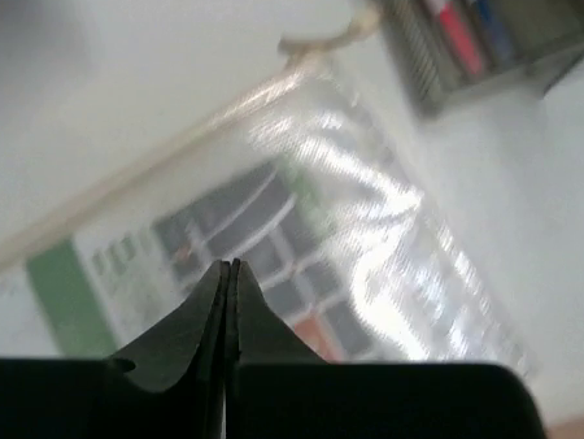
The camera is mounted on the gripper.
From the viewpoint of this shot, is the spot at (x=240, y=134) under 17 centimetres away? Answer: nope
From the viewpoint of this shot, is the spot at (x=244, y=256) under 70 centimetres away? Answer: yep
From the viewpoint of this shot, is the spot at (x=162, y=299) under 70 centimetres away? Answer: yep
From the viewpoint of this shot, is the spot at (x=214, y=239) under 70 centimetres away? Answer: yep
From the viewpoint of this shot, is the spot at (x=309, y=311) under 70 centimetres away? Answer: yep
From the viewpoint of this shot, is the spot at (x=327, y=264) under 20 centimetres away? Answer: nope
